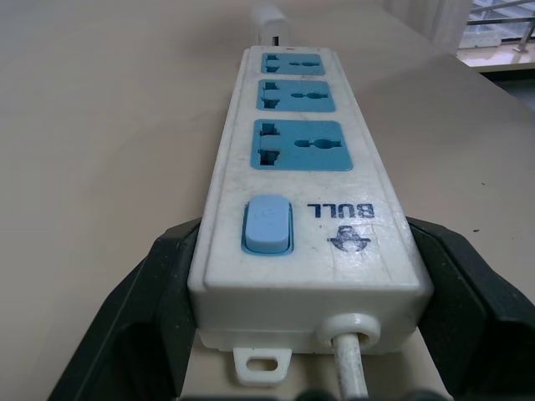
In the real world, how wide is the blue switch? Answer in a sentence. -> The real width of the blue switch is roughly 11 millimetres.
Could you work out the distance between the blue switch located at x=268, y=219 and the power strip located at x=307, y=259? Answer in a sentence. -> The power strip located at x=307, y=259 lies at a distance from the blue switch located at x=268, y=219 of about 14 millimetres.
